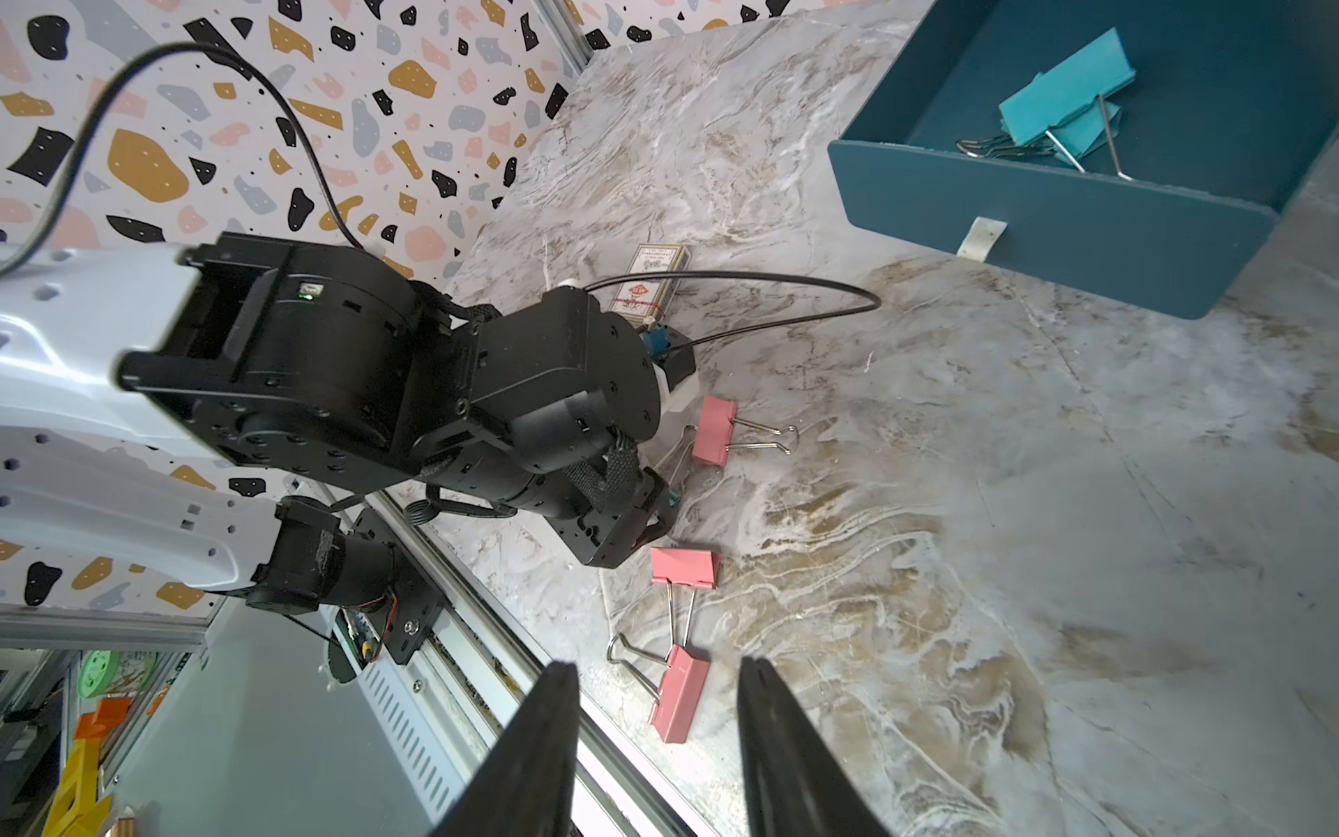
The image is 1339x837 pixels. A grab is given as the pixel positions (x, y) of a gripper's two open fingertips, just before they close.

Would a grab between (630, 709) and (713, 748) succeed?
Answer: Yes

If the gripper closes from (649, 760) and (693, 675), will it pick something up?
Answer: No

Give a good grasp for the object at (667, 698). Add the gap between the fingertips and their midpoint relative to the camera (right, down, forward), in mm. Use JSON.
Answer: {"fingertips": [[653, 676], [708, 711]], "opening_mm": 45, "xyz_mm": [14, 176, 319]}

